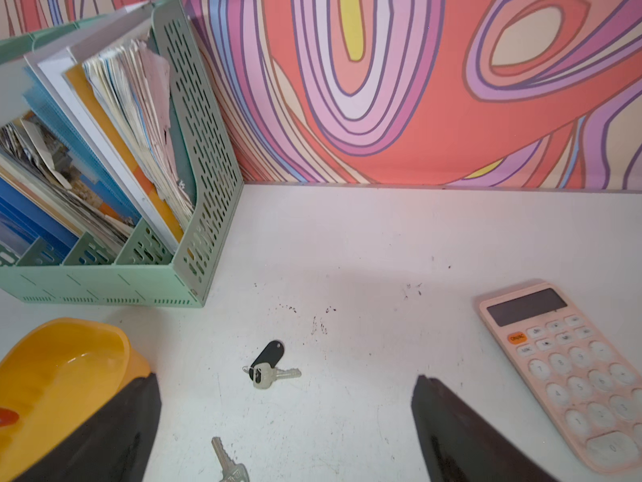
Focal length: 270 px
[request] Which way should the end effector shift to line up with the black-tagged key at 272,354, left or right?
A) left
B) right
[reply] A
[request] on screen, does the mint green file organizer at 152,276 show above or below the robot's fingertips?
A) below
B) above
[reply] B
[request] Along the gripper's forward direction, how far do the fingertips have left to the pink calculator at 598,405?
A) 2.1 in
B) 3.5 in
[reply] B
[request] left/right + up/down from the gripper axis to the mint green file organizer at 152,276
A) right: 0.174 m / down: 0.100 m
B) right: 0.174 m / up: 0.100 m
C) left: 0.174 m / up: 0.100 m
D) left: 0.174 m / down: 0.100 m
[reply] D
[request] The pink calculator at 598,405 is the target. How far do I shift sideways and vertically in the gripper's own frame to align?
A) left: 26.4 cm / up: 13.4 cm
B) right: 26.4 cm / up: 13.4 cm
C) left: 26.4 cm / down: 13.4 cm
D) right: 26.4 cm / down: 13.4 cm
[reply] D
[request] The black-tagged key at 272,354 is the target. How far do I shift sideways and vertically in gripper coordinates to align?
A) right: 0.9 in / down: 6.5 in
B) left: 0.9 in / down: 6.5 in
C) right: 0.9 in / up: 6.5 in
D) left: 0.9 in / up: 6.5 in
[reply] B
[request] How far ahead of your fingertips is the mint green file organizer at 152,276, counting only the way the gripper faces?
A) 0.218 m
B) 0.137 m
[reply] A
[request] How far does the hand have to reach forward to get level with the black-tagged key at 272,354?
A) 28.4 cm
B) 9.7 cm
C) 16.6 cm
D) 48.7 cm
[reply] C
